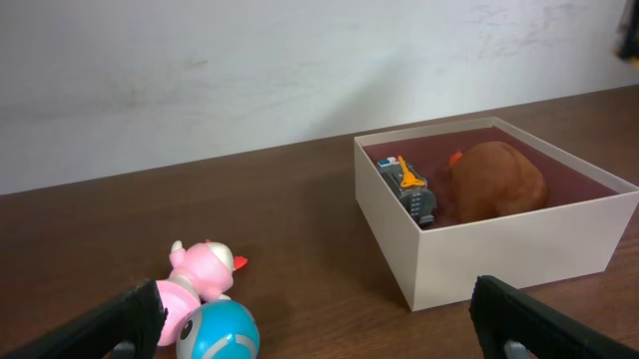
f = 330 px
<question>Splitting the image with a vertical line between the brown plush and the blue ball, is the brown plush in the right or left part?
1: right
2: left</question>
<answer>1</answer>
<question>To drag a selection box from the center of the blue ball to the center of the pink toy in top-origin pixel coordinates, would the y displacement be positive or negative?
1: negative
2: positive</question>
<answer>1</answer>
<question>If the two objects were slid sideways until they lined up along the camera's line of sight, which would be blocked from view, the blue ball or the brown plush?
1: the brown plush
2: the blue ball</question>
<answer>1</answer>
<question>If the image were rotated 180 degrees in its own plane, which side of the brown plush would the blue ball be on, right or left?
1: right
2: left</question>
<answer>1</answer>
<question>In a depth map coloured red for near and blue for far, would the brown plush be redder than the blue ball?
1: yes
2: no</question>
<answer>2</answer>
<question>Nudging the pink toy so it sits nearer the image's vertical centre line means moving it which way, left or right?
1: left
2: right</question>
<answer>2</answer>
